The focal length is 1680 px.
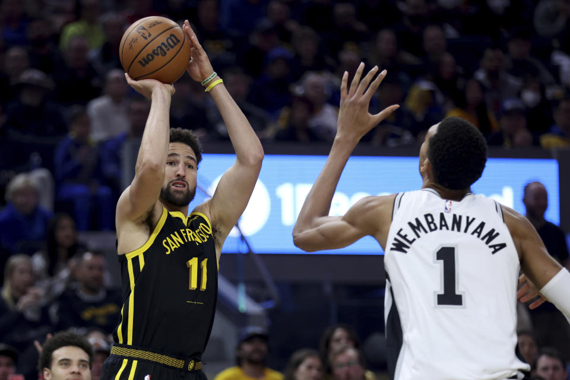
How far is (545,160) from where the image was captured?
886 inches

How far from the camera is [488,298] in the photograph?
7504 mm

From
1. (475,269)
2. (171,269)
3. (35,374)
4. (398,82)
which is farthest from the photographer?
(398,82)

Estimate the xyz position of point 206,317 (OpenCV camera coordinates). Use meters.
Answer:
(-0.42, 0.69, 9.09)

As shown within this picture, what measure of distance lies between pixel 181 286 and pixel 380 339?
10760 mm

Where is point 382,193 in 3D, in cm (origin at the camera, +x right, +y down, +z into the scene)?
(125, 4, 2164)

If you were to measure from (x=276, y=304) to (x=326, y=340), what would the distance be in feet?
8.40

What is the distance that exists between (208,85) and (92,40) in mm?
19924

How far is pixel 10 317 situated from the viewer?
18.1m

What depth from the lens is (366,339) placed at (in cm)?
1981

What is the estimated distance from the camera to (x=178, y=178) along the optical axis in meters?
9.53

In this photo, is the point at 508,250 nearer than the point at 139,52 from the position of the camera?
Yes

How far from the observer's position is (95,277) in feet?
59.9

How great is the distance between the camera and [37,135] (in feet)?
80.3

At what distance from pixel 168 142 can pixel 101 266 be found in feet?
31.3

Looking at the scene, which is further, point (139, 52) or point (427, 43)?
point (427, 43)

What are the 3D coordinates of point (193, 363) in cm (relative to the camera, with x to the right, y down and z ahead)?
(-49, 92, 892)

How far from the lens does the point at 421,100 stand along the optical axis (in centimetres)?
2700

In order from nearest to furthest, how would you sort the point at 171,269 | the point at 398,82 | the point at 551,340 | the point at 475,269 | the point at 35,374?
the point at 475,269 < the point at 171,269 < the point at 35,374 < the point at 551,340 < the point at 398,82

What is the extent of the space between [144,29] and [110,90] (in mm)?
15136

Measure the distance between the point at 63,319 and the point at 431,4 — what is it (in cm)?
1736

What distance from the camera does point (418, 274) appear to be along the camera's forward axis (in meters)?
7.59

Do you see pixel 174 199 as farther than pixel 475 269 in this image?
Yes
